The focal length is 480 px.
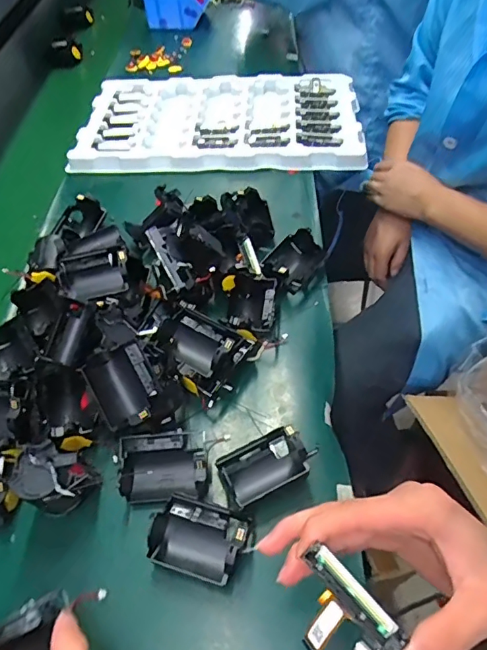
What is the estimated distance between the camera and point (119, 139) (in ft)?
2.413

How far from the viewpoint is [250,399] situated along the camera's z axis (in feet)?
1.516

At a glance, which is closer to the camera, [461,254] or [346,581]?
[346,581]

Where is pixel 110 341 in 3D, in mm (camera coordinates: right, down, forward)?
(-120, 15, 435)

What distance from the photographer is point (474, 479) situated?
23.22 inches

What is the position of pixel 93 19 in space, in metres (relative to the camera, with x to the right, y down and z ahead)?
(-0.346, -0.704, 1.108)

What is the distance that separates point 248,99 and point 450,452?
0.618 m

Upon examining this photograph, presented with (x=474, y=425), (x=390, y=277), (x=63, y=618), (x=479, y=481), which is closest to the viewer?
(x=63, y=618)

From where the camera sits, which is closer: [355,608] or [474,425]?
[355,608]

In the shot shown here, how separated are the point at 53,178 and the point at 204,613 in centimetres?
61.9

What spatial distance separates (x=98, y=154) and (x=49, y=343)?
343mm

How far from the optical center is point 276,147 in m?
0.701

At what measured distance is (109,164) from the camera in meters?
0.701

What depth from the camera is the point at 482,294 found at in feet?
2.322

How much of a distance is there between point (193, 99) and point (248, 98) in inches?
3.65

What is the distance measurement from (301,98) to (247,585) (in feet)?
2.396

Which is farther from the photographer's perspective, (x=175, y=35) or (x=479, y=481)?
(x=175, y=35)

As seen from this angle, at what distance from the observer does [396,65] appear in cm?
94.7

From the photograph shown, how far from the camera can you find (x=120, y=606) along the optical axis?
35.7 cm

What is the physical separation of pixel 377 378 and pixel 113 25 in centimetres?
96.6

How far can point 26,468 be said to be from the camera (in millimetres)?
361

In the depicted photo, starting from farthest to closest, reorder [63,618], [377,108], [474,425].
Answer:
[377,108] > [474,425] > [63,618]

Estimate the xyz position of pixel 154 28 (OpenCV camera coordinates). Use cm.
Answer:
(-19.3, -64.1, 103.8)
